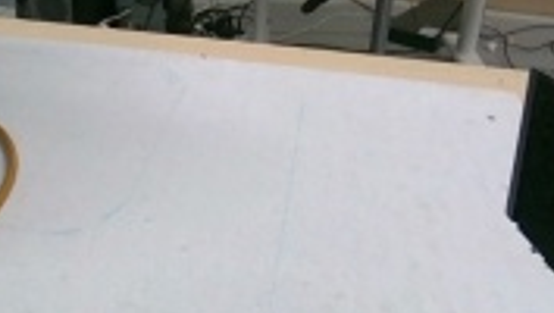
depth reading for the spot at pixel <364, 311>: 26.9 cm
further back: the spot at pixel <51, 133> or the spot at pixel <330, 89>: the spot at pixel <330, 89>
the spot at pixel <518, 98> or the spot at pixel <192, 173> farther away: the spot at pixel <518, 98>
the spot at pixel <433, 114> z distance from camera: 41.5 cm
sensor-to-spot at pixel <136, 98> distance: 40.0 cm
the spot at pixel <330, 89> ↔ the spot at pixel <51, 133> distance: 17.5 cm
